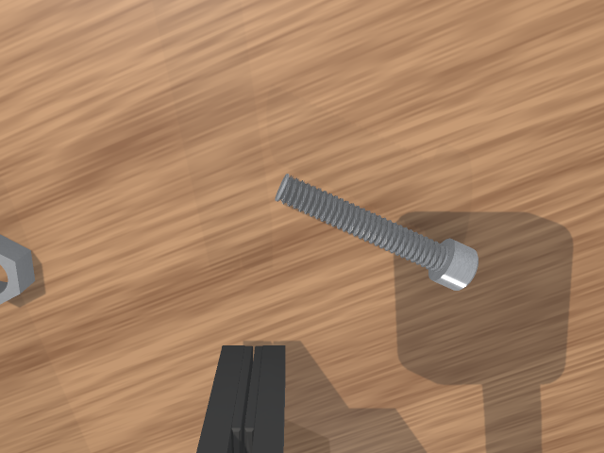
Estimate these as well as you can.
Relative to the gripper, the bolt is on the right.
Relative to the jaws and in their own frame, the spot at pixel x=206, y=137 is 0.01 m left, 0.06 m up and 0.01 m forward.
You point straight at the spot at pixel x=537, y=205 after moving 0.08 m right and 0.04 m up.
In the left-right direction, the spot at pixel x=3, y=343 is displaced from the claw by 0.08 m left.
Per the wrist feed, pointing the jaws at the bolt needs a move up.
